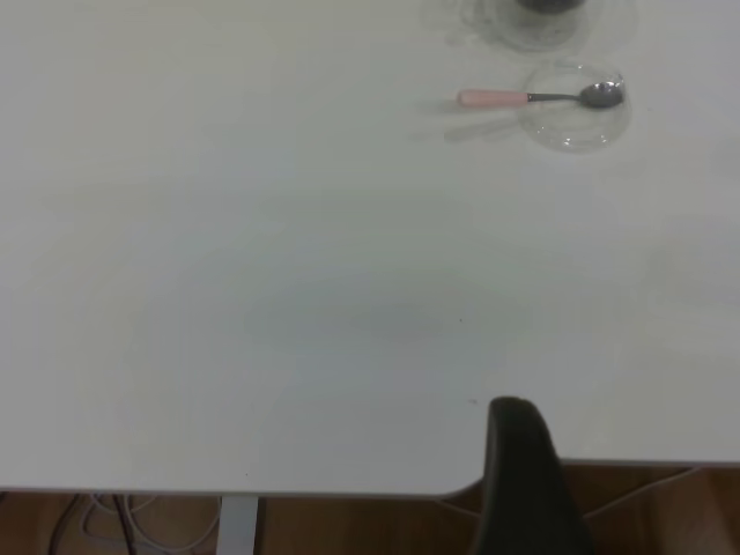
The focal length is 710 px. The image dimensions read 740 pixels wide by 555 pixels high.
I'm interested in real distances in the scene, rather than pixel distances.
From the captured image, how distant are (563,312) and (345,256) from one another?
0.161 m

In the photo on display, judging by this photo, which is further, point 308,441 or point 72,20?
point 72,20

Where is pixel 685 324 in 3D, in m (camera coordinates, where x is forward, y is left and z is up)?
(0.494, -0.212, -0.027)

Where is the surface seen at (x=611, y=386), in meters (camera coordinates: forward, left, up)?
(0.475, -0.155, -0.067)

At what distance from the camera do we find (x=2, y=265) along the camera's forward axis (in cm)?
51.5

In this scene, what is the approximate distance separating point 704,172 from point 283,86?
1.107 feet

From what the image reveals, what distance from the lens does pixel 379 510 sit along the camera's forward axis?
1233 mm

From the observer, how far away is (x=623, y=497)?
125.5cm

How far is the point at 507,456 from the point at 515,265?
0.421 meters

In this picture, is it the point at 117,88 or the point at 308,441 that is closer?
the point at 308,441

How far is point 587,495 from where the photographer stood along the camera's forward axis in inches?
49.44

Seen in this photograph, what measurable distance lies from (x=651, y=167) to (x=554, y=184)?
0.250 feet

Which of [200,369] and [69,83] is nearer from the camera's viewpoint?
[200,369]

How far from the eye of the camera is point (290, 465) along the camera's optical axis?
17.90 inches

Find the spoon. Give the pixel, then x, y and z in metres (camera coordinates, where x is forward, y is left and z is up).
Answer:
(497, 97), at (0.570, -0.096, 0.151)

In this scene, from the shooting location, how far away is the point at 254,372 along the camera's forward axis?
1.576ft

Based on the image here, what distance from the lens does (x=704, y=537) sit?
122.9cm

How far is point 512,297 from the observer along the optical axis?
19.79 inches
